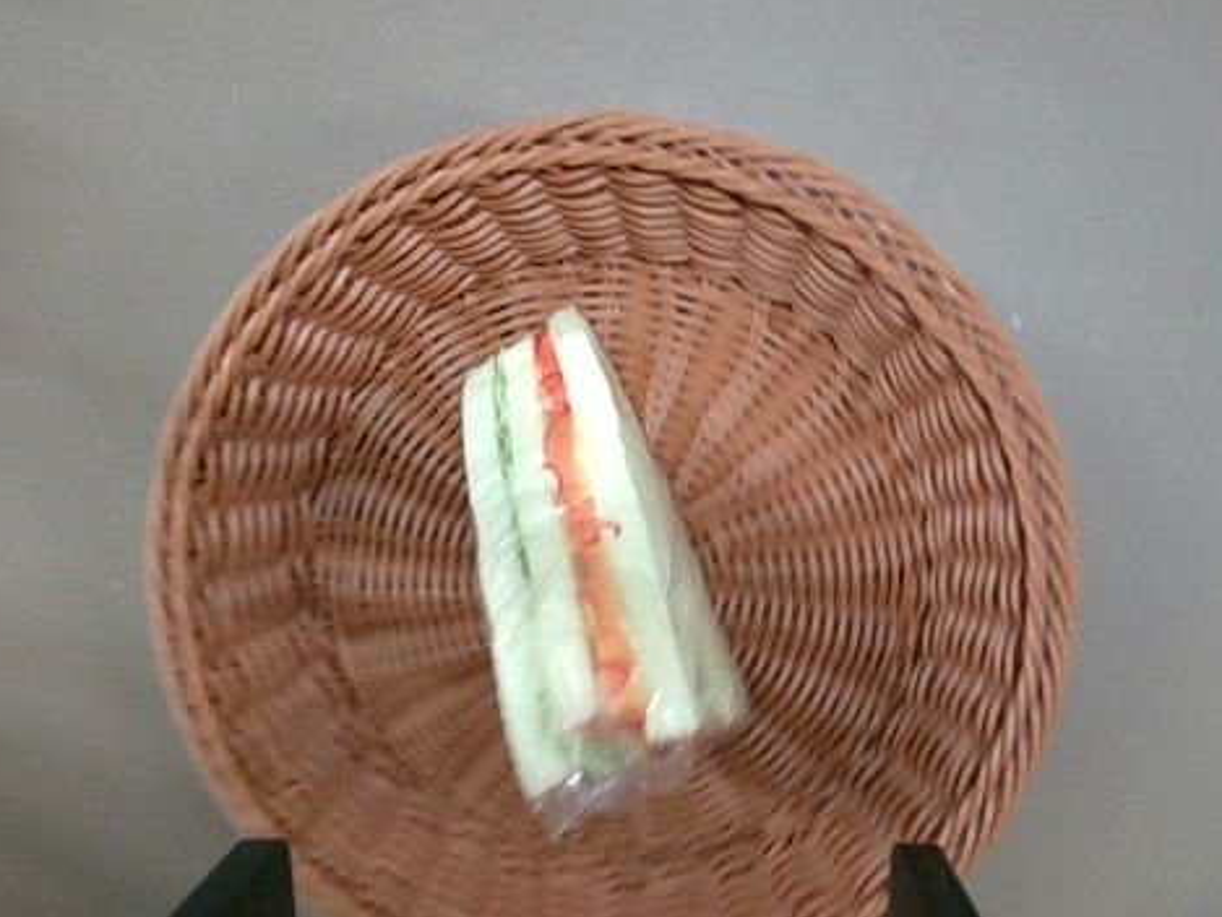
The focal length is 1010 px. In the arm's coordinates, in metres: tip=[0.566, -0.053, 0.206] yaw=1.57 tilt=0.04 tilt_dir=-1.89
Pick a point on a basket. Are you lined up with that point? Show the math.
Basket: pixel (876, 444)
Spot straight below the gripper: (636, 696)
Offset right in the image ≈ 0.075 m
Offset up in the image ≈ 0.054 m
Image right, in the arm's axes = (cos(yaw), sin(yaw)) = (cos(1.57), sin(1.57)) = (0.001, 1.000)
Image up, in the arm's axes = (-sin(yaw), cos(yaw)) = (-1.000, 0.001)
Move = offset right × image right + offset up × image up = 0.075 × (0.001, 1.000) + 0.054 × (-1.000, 0.001) = (-0.054, 0.075) m
Goal = tip + move = (0.566, -0.053) + (-0.054, 0.075) = (0.512, 0.022) m
Distance to move = √((-0.054)² + 0.075²) = 0.092 m
Lined up (within 0.02 m)? 0.092 ≥ 0.02, so no
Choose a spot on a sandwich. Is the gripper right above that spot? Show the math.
Sandwich: pixel (590, 574)
Spot straight below the gripper: (636, 696)
Offset right in the image ≈ -0.014 m
Offset up in the image ≈ 0.027 m
Image right, in the arm's axes = (cos(yaw), sin(yaw)) = (cos(1.57), sin(1.57)) = (0.001, 1.000)
Image up, in the arm's axes = (-sin(yaw), cos(yaw)) = (-1.000, 0.001)
Move = offset right × image right + offset up × image up = -0.014 × (0.001, 1.000) + 0.027 × (-1.000, 0.001) = (-0.027, -0.014) m
Goal = tip + move = (0.566, -0.053) + (-0.027, -0.014) = (0.539, -0.067) m
Distance to move = √((-0.027)² + (-0.014)²) = 0.030 m
Lined up (within 0.02 m)? 0.030 ≥ 0.02, so no
